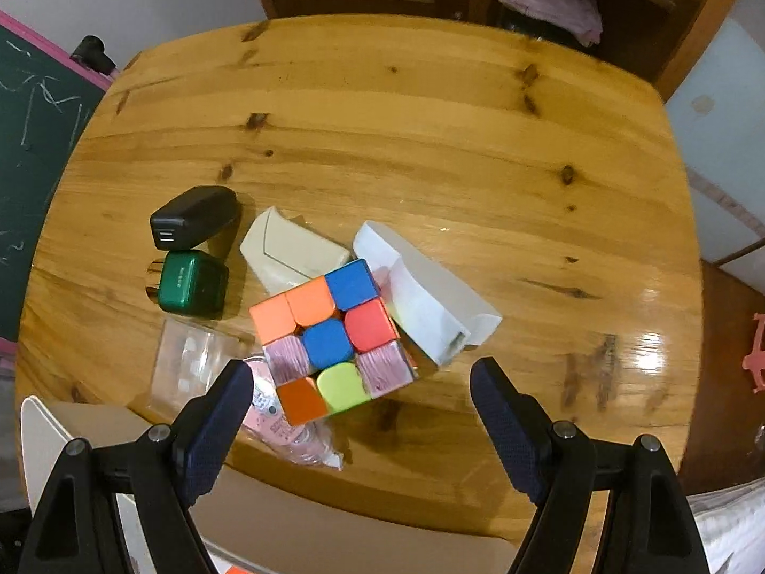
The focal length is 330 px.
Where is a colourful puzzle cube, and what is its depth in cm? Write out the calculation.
Pixel: (329, 339)
Edge pixels: (303, 283), (355, 405)
Size in pixels = √((355 − 303)² + (405 − 283)²) = 133 px
Actual size ≈ 5.3 cm
Distance from the camera = focal length × actual size ÷ size in pixels = 330 × 5.3 ÷ 133 = 13.2 cm
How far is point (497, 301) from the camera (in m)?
0.177
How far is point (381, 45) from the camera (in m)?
0.238
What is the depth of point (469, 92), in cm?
21.4
